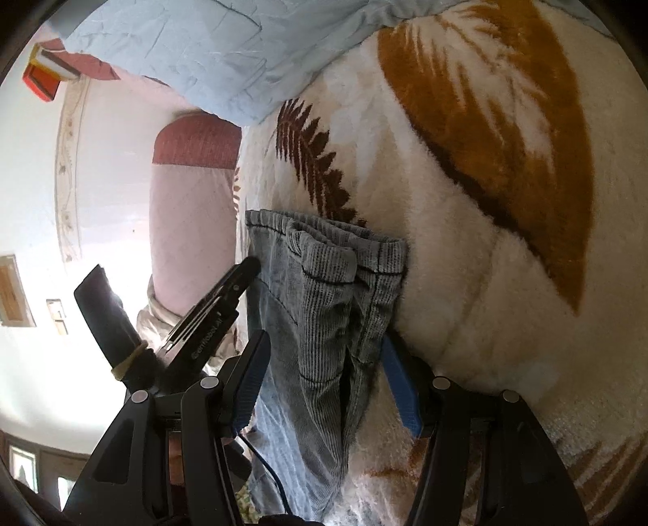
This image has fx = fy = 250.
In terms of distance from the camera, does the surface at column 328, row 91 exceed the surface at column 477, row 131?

yes

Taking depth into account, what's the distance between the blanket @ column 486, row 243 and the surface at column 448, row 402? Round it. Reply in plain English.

Estimated: 6 centimeters.

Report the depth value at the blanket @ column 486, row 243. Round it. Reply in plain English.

I'd estimate 8 centimeters.

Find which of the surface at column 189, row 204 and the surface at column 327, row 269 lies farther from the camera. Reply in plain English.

The surface at column 189, row 204 is farther.

